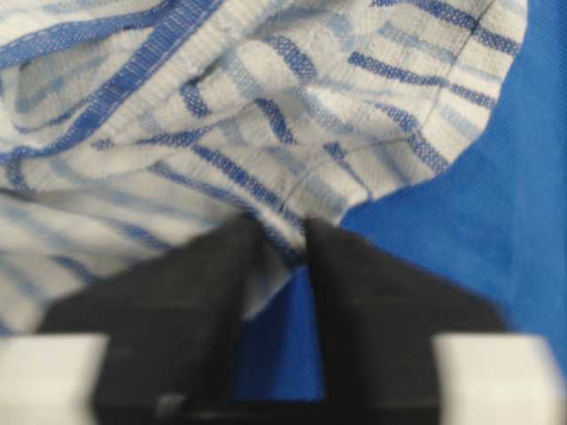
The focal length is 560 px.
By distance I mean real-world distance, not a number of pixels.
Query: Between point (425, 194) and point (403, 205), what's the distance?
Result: 0.8cm
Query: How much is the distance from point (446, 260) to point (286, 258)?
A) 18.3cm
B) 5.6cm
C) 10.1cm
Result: B)
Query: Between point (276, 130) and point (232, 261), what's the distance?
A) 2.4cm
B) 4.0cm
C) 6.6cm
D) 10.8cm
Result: B)
